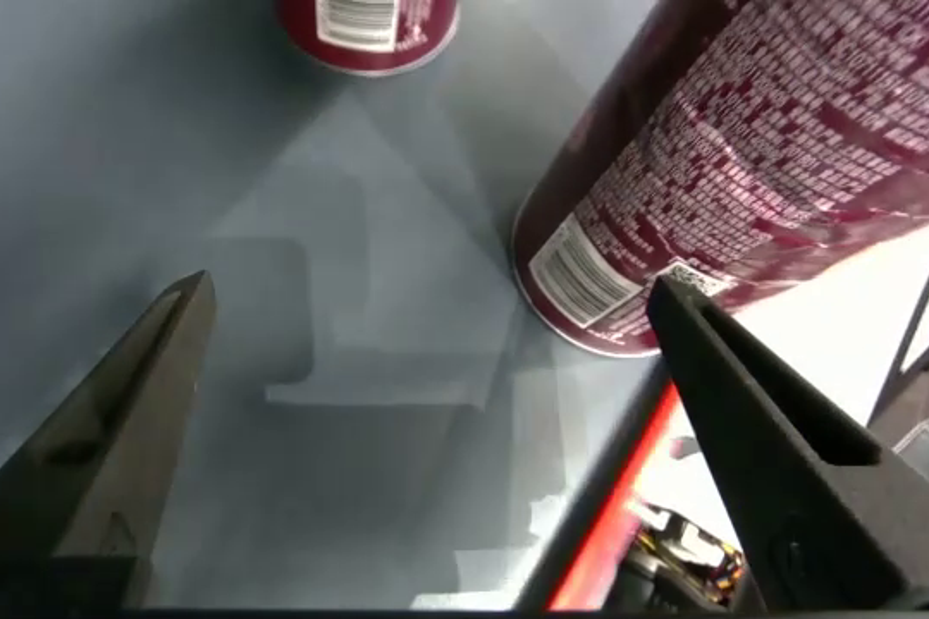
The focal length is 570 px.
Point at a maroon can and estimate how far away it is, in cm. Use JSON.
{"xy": [372, 36], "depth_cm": 18.3}
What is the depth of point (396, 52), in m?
0.19
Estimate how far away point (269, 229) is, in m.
0.18
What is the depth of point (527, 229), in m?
0.17
